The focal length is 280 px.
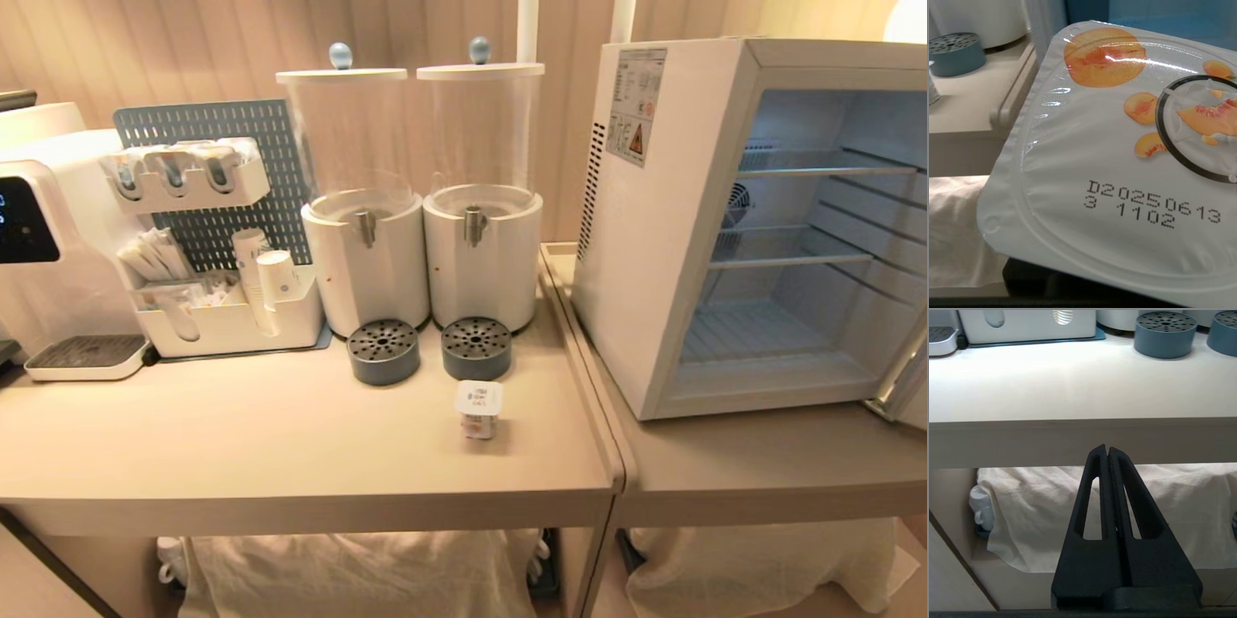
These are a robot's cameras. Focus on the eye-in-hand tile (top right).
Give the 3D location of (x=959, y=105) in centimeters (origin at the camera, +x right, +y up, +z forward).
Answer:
(-21.2, 8.3, 50.6)

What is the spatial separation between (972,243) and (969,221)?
0.066m

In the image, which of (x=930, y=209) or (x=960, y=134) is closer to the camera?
(x=960, y=134)

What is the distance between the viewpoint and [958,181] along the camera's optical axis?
79.0 centimetres

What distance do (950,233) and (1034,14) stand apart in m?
0.633

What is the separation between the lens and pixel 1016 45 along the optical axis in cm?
70.4

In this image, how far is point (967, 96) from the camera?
0.531 meters

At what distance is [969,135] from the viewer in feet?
1.467

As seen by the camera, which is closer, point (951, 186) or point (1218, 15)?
point (1218, 15)

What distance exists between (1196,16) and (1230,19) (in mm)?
122

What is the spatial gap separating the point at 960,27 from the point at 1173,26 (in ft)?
1.534

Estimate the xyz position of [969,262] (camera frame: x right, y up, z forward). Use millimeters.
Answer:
(-310, -297, 802)

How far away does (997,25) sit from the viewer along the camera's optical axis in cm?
65.8

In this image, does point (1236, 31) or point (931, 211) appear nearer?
point (1236, 31)

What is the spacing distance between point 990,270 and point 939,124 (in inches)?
19.03

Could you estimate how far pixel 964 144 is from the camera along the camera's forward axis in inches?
18.15

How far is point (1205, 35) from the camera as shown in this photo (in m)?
0.501

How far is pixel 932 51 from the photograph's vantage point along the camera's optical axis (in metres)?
0.592

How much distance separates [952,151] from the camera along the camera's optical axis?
1.553ft

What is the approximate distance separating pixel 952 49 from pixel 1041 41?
26.0 cm

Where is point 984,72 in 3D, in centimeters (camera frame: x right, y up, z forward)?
(-20.3, 17.1, 60.7)
